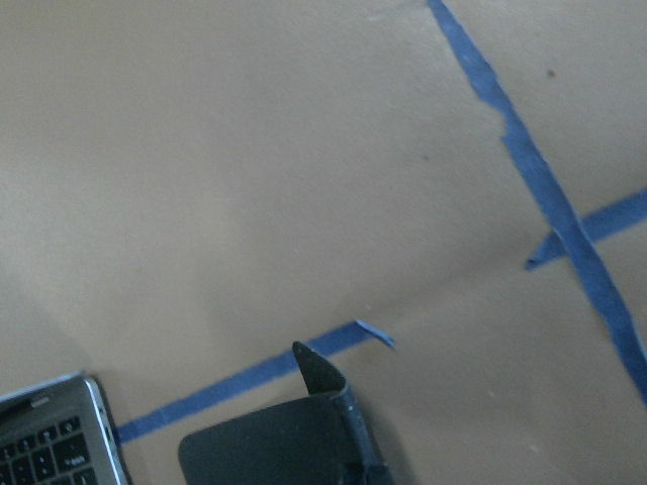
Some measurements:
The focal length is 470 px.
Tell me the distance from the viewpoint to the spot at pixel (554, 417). 17.3 centimeters.
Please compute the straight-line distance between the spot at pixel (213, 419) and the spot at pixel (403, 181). 14.6 centimeters.
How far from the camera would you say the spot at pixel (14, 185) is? 29.4 centimeters.
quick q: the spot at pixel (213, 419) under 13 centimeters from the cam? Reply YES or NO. NO.
